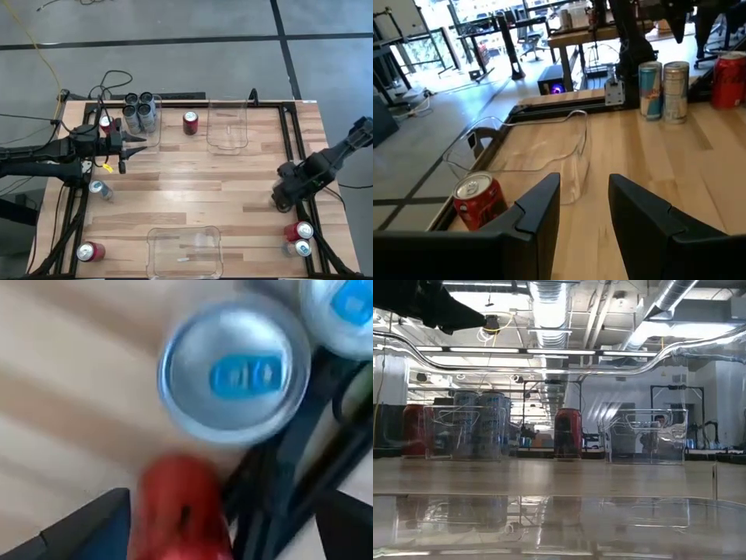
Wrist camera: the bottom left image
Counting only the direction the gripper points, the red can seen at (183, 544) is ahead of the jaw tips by 79 millimeters.
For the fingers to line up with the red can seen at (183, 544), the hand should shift 14 millimeters left.
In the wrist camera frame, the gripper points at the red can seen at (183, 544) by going down.
